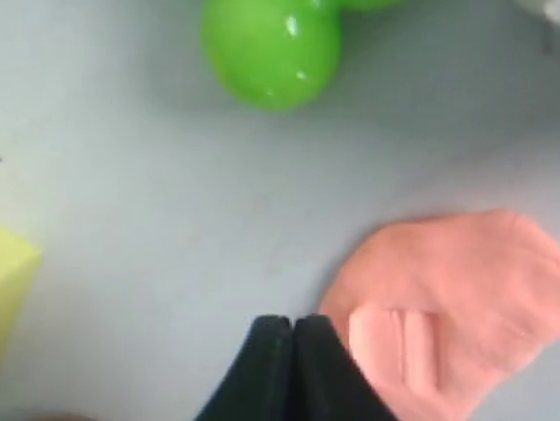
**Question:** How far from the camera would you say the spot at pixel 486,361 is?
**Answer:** 16.8 centimetres

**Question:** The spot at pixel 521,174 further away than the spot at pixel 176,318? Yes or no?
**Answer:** No

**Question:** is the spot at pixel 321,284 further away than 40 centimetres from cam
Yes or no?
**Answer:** No

